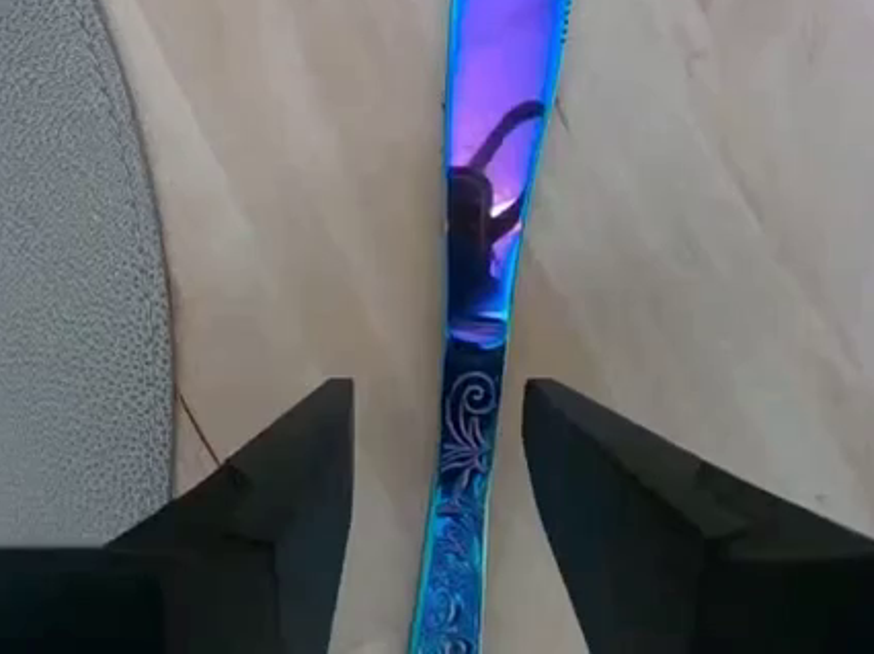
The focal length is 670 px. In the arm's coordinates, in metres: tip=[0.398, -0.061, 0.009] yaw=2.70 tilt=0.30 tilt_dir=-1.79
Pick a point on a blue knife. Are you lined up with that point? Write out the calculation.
Blue knife: pixel (491, 224)
Spot straight below the gripper: (438, 388)
Offset right in the picture ~ 0.009 m
Offset up in the picture ~ 0.028 m
Picture right, in the arm's axes = (cos(yaw), sin(yaw)) = (cos(2.70), sin(2.70)) = (-0.904, 0.427)
Picture up, in the arm's axes = (-sin(yaw), cos(yaw)) = (-0.427, -0.904)
Move = offset right * picture right + offset up * picture up = 0.009 * (-0.904, 0.427) + 0.028 * (-0.427, -0.904) = (-0.020, -0.021) m
New position = tip + move = (0.398, -0.061) + (-0.020, -0.021) = (0.378, -0.082) m
Length of the move = sqrt((-0.020)**2 + (-0.021)**2) = 0.029 m
Lined up (within 0.02 m)? 0.029 >= 0.02, so no
